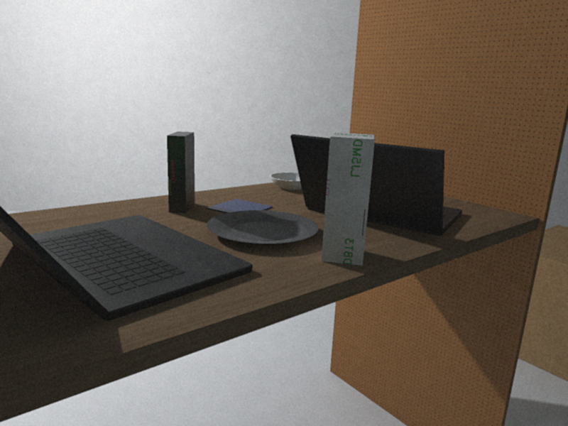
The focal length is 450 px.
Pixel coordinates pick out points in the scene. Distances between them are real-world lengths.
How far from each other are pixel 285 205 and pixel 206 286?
48.4 cm

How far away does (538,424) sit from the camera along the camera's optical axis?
4.979ft

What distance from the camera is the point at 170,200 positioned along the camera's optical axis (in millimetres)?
977

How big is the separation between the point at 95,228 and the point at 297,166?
0.425 metres

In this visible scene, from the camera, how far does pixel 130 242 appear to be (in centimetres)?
76.0

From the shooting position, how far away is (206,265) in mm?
677

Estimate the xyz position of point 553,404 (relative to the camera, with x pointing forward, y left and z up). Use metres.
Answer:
(1.623, -0.962, -0.683)

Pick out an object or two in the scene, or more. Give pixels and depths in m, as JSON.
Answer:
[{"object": "tile", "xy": [238, 206], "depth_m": 1.049}, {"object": "plate", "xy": [262, 226], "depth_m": 0.902}, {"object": "box", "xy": [180, 171], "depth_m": 0.959}]

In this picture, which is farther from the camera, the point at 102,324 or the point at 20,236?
the point at 102,324

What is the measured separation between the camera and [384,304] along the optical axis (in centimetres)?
149.1

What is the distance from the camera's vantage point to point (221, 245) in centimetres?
80.1

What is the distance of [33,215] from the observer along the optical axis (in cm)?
92.2

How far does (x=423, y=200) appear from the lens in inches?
34.38

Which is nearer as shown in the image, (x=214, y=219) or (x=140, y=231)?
(x=140, y=231)

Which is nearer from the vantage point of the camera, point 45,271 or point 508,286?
point 45,271

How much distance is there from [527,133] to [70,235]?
3.311 ft

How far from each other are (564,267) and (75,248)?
1706 millimetres

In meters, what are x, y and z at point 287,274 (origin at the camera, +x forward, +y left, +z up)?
(0.690, -0.006, -0.093)
